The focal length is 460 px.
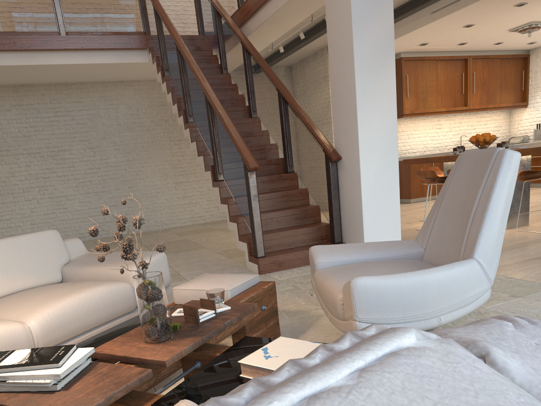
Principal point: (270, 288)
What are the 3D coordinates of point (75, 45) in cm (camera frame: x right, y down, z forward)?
(-296, -368, 698)

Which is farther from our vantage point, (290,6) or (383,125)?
(290,6)

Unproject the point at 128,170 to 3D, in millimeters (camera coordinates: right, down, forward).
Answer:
(-2794, -2323, 9039)

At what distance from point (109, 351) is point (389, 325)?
1.17m

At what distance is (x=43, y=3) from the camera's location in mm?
6803

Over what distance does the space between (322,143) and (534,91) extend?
25.4 feet

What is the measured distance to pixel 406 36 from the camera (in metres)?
7.49

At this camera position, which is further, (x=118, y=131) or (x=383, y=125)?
(x=118, y=131)

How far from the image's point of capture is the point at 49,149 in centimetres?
845

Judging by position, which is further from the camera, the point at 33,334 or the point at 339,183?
the point at 339,183

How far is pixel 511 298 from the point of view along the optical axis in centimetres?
310

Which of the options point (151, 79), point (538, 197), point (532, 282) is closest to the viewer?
point (532, 282)

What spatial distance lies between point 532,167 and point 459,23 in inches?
154

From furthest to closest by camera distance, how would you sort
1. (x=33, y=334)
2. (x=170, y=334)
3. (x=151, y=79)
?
(x=151, y=79), (x=33, y=334), (x=170, y=334)

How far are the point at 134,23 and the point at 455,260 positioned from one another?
7.13 m

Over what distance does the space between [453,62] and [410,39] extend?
193 centimetres

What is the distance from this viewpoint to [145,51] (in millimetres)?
7469

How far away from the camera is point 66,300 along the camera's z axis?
8.57ft

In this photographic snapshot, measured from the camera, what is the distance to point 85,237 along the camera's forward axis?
8.99 meters

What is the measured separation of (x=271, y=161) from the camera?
5.69m

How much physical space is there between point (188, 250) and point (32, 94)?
4.56 meters

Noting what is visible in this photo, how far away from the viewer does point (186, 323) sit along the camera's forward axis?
2.09m

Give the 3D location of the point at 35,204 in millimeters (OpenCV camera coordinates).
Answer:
(-4353, -1567, 8538)
